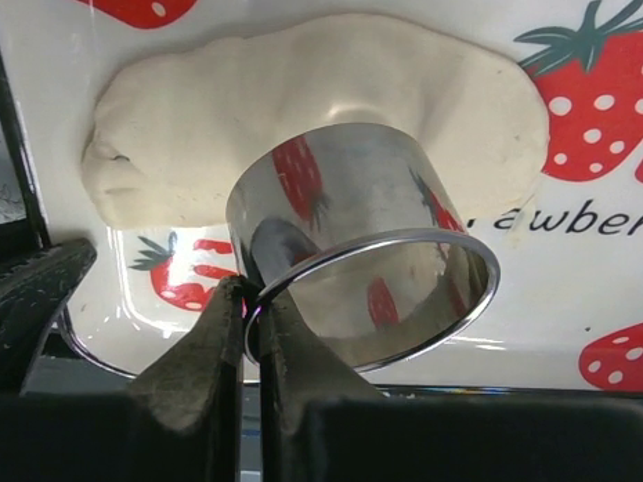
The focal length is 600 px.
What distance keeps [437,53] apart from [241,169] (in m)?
0.065

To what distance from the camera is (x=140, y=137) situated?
16.3 cm

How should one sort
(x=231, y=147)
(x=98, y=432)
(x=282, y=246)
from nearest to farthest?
(x=98, y=432) < (x=282, y=246) < (x=231, y=147)

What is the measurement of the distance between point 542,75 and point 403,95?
1.48 inches

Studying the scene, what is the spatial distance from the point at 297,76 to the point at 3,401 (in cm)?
13.5

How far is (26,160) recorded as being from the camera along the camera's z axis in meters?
0.172

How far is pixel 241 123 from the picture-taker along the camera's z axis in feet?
0.544

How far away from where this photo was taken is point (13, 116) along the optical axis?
15.8cm

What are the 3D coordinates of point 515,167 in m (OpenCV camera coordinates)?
(0.057, -0.022, 0.184)

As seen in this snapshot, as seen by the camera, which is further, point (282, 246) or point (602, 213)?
point (602, 213)

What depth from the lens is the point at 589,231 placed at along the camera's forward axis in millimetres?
222

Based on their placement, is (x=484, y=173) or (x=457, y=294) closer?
(x=457, y=294)

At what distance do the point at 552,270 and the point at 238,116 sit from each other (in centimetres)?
14.1

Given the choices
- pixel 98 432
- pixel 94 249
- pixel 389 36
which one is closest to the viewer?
pixel 98 432

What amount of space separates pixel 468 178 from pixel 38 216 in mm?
137

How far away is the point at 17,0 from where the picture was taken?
0.134 metres

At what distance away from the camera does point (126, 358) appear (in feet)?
0.810

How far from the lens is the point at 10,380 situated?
0.173 m

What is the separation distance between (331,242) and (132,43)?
0.074 meters

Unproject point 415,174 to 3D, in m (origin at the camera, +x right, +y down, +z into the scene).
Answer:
(0.020, -0.015, 0.135)

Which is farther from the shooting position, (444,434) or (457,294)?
(457,294)

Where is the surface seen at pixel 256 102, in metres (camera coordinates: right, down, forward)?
(-0.018, -0.038, 0.161)

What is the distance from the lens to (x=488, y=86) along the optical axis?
0.164 meters
